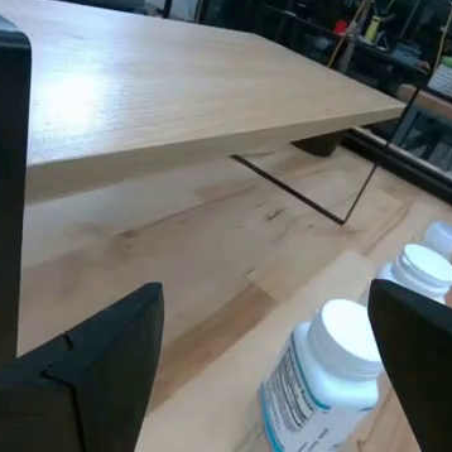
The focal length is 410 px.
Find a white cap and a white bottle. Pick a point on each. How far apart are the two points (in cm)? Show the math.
White cap: pixel (341, 340), depth ≈ 18.8 cm
White bottle: pixel (318, 393), depth ≈ 19.3 cm
Difference in the image plane ≈ 2.8 cm
Depth difference = 19.3 − 18.8 = 0.5 cm
Total distance = √(difference in the image plane² + depth difference²) = √(2.8² + 0.5²) = 2.8 cm
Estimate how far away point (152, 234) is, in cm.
35.1
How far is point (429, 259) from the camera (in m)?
0.285
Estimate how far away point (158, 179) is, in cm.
43.1
